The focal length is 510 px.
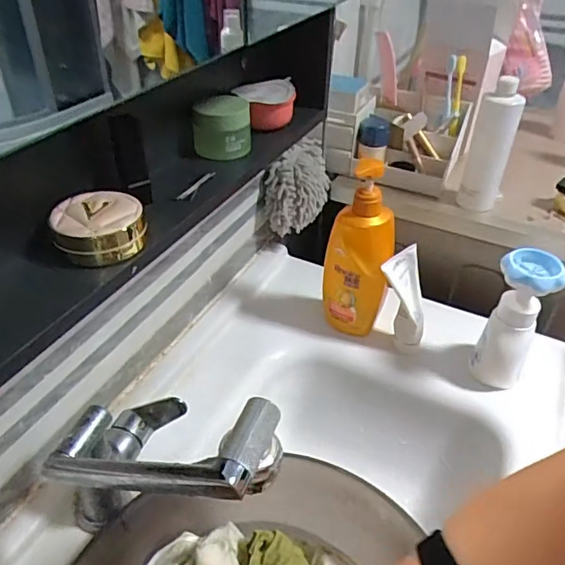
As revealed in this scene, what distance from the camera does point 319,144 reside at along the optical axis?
2.786 ft

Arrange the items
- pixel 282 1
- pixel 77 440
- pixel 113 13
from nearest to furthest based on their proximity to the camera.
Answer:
pixel 77 440
pixel 282 1
pixel 113 13

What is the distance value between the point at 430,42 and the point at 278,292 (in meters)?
0.543

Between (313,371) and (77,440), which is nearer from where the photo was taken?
(77,440)

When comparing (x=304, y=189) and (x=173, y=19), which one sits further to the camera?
(x=173, y=19)

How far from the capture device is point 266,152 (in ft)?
1.977

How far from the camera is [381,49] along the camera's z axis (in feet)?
2.891

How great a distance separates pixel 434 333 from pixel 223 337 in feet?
1.183

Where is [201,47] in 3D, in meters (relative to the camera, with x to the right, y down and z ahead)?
(-0.408, -1.186, 2.595)

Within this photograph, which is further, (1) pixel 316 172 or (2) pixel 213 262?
(1) pixel 316 172

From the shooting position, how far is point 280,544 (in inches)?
20.85

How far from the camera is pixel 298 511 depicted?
0.580 metres

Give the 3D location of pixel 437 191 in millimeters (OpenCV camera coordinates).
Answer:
(257, -150, 851)

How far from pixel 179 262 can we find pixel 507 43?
0.707 metres

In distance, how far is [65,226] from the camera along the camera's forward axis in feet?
1.306

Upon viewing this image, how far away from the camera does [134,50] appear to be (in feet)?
7.429

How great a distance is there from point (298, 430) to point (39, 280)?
1.551 ft

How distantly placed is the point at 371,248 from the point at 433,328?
265mm

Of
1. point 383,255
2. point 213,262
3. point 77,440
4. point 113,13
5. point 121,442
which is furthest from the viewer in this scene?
point 113,13

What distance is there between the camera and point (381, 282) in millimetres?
704

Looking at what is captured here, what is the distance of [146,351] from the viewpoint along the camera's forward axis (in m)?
0.660

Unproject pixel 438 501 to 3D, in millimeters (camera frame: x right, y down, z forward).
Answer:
(211, 296, 695)

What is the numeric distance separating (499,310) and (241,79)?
438 millimetres
